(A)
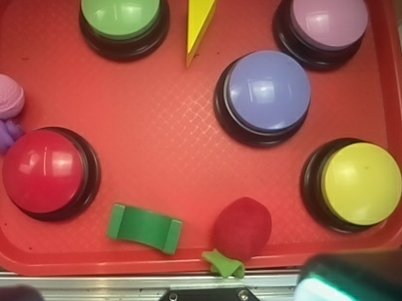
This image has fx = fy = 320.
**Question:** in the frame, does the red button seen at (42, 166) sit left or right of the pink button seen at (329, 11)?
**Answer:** Left

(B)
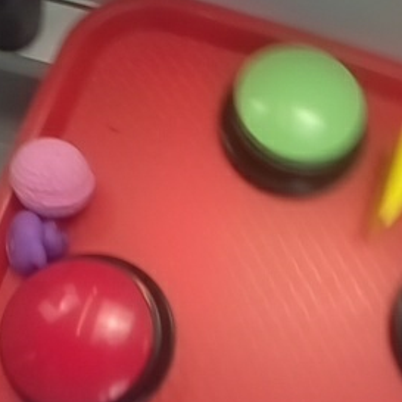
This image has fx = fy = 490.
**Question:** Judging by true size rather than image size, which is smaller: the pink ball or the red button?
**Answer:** The pink ball

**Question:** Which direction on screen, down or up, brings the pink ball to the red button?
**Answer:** Down

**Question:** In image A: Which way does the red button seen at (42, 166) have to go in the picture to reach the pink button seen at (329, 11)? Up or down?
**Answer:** Up

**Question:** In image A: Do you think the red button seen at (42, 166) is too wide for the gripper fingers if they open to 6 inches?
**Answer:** No

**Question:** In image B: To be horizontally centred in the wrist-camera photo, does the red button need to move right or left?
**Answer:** Right

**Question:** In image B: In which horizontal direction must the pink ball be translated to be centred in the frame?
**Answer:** Right

